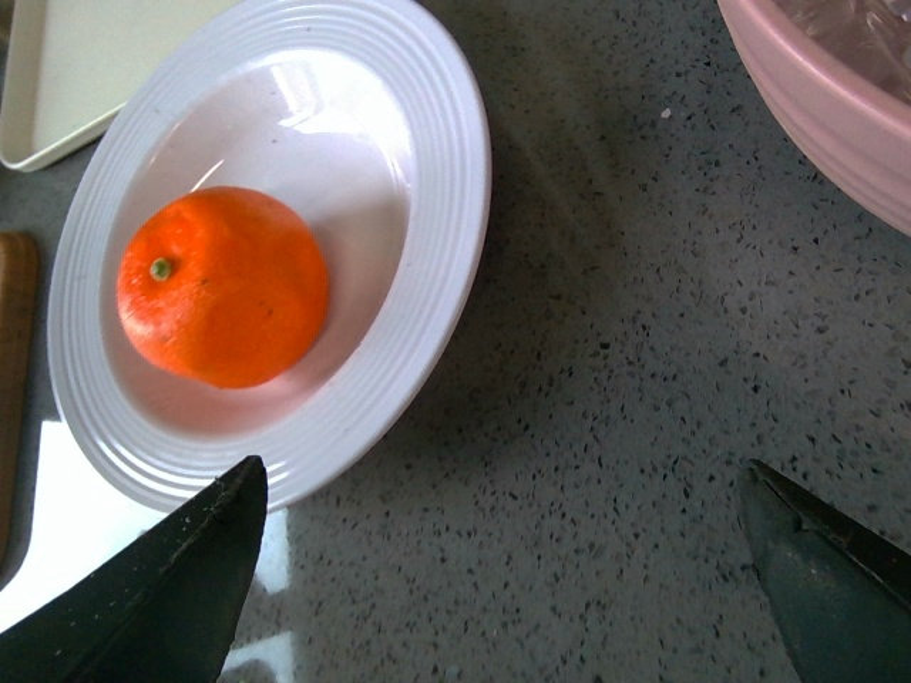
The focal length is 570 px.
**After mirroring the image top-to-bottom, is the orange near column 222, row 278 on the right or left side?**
left

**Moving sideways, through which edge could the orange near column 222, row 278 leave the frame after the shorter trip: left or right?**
left

